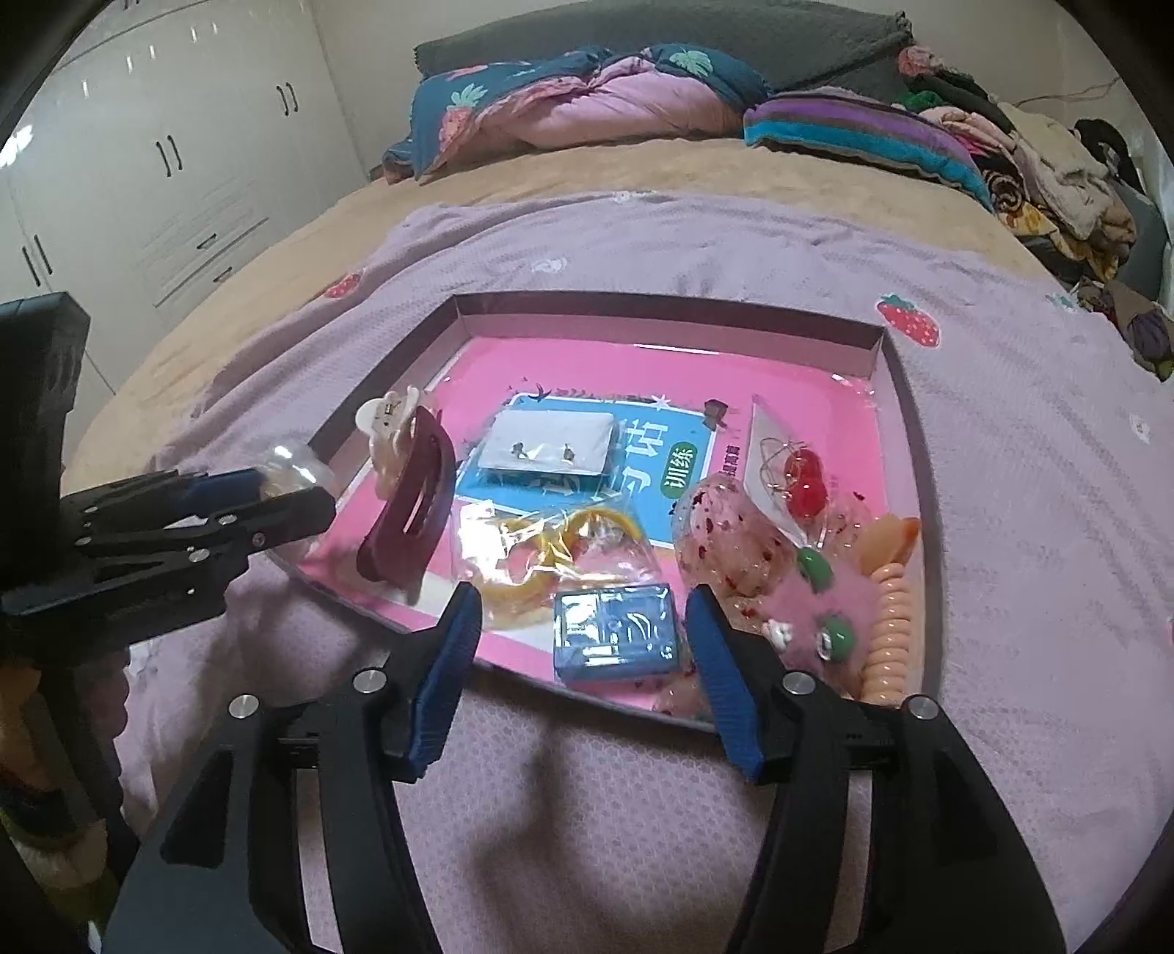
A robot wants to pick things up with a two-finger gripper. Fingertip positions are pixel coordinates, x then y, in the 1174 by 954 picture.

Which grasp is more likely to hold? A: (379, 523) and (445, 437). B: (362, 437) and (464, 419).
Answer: B

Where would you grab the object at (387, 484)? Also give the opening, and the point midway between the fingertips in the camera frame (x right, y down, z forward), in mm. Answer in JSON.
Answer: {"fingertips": [[364, 493], [465, 462]], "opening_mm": 60, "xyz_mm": [-89, -2, 223]}

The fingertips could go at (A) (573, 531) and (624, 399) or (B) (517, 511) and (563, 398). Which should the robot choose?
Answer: B

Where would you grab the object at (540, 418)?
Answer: [[497, 511], [594, 396]]

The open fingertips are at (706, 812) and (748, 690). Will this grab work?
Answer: No

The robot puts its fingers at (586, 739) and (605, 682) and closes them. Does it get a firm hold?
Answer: Yes

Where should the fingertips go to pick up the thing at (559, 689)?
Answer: [[583, 743], [606, 677]]

